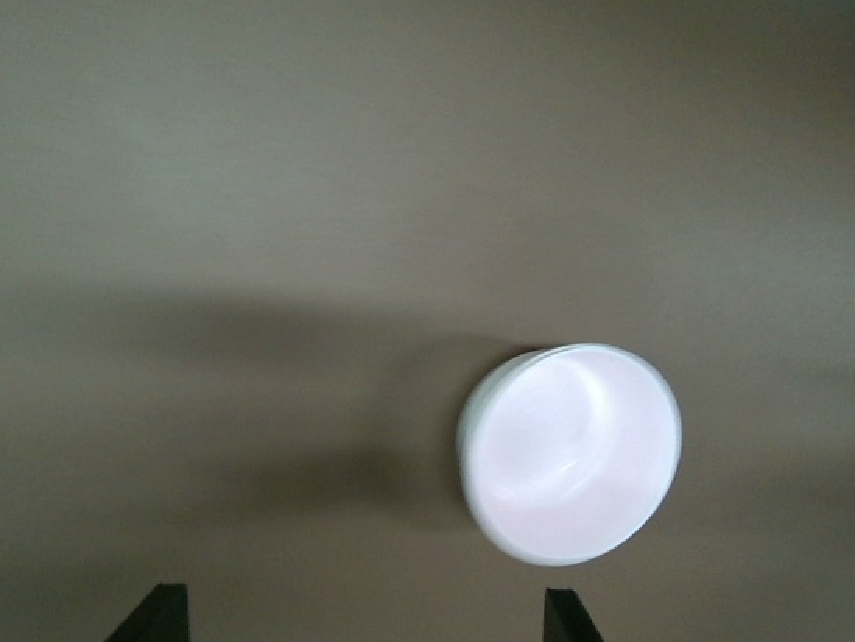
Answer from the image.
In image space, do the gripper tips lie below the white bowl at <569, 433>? Yes.
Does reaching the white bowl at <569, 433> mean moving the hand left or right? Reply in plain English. Compared with the jaws, the white bowl at <569, 433> is off to the right.
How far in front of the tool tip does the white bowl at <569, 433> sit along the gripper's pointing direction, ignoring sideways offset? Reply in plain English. The fingertips would come level with the white bowl at <569, 433> after a forward move of 20.4 cm.
